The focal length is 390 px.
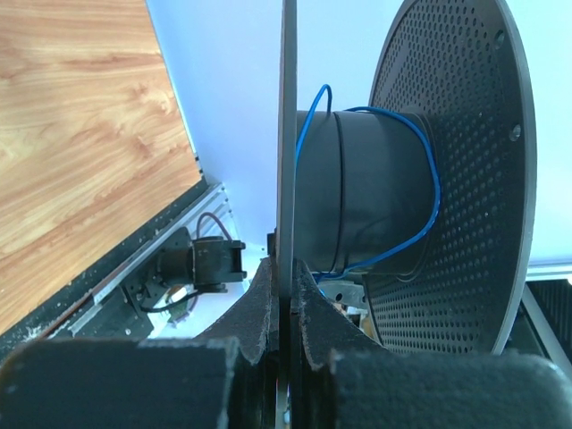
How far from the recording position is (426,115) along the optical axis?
6.57 inches

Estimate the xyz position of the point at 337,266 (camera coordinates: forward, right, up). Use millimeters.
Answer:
(179, 24, -24)

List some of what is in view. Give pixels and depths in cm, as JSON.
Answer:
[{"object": "dark hub", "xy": [358, 196], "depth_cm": 16.6}]

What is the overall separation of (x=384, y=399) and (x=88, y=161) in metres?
0.594

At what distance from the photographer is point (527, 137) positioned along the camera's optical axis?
10.5 cm

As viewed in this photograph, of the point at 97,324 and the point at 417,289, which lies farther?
the point at 97,324

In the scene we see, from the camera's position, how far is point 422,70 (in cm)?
17.4

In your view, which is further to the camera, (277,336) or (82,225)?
(82,225)

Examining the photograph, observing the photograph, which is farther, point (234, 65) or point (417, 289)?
point (234, 65)

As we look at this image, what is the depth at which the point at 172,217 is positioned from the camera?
0.730m

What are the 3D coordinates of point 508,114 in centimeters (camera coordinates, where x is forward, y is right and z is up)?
(11.2, 6.5, 2.9)

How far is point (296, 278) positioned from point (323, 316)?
0.096ft

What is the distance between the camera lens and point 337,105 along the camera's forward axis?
31.08 inches

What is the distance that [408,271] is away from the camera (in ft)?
0.582

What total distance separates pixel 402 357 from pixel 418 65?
17.4 centimetres

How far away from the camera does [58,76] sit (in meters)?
0.511

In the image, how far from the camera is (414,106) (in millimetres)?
182

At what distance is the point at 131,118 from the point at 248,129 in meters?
0.276
